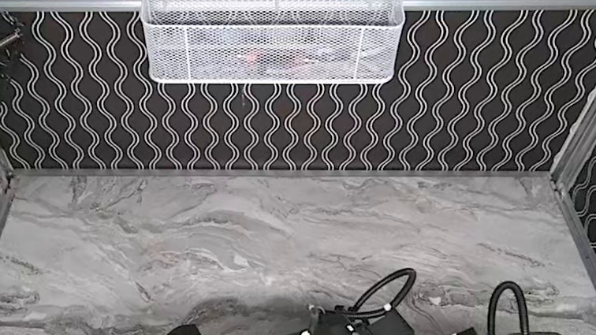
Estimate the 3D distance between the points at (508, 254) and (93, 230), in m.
0.785
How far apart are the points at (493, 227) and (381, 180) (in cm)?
23.8
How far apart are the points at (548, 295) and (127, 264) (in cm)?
75.8
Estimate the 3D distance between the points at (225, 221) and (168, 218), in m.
0.113
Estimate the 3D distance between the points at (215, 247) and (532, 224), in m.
0.620
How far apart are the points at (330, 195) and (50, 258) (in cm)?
55.7
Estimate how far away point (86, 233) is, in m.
1.124
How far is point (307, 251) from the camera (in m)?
1.101
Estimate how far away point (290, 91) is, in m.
1.117
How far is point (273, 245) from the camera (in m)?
1.112
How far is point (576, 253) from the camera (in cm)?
110.1
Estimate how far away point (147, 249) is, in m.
1.101
